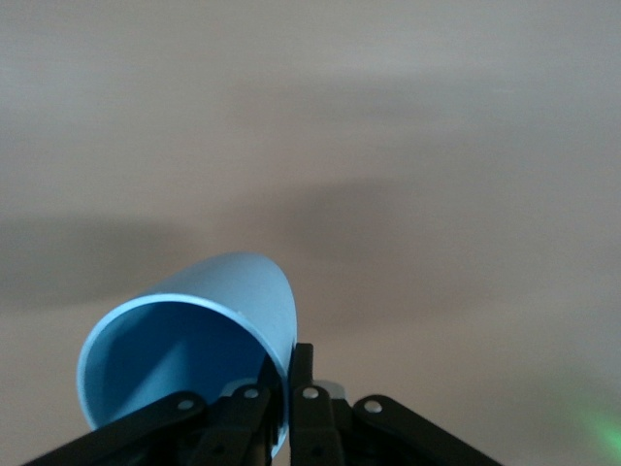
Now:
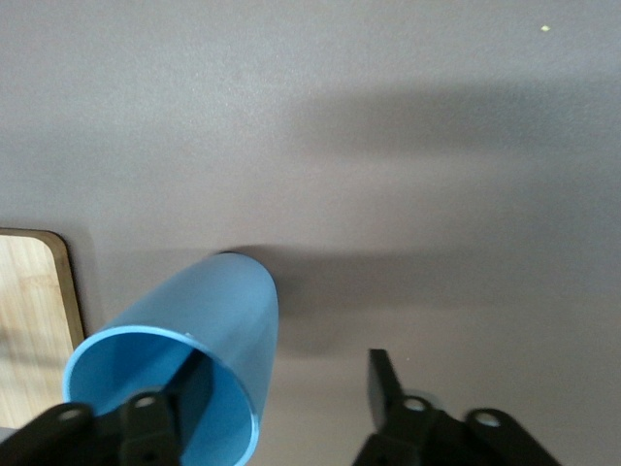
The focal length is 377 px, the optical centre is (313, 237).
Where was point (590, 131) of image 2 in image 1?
[39, 187]
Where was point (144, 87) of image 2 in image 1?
out of view
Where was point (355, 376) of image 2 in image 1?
out of view
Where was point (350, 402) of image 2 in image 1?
out of view
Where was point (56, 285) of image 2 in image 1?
out of view
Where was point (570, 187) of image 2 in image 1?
[42, 224]
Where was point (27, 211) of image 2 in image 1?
out of view
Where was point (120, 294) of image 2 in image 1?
out of view
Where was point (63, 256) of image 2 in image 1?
out of view
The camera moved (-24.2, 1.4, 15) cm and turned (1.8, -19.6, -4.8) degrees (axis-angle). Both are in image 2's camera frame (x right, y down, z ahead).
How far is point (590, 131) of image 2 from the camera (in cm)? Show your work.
Same point in image 1: (39, 187)
Lens distortion: small
Without the rotation = (39, 187) rotated by (-1.8, 19.6, 4.8) degrees = (206, 192)
Disparity in x = 206 − 590 = -384 px
Pixels from centre = 206 − 313 = -107 px
Depth = (focal length × move right − pixels from centre × move ahead) ÷ disparity = (377 × (-24.2) − (-107) × 15) ÷ (-384) = (-9123.4 − (-1605)) ÷ (-384) = -7518.4 ÷ (-384) = 19.6 cm
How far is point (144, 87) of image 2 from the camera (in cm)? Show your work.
Same point in image 1: out of view, so can't triangulate
Estimated depth ≈ 20.5 cm
